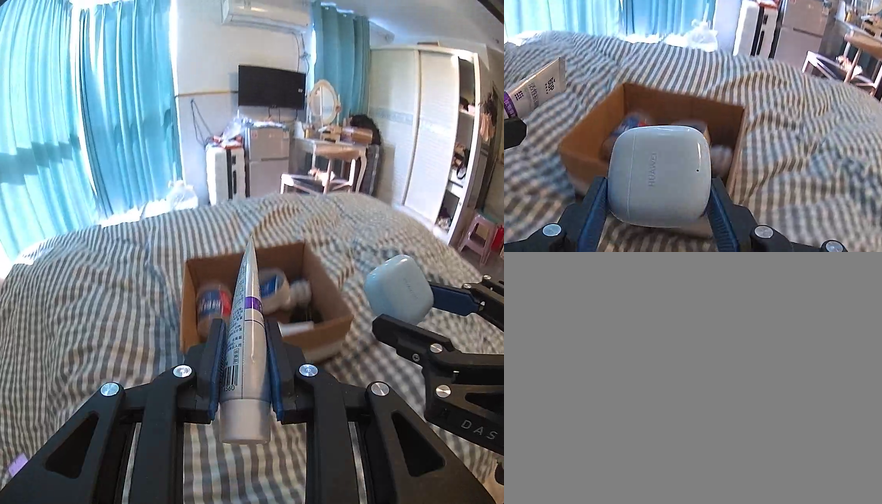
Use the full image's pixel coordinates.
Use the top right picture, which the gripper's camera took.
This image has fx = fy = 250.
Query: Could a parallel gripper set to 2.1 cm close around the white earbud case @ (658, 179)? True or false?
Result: false
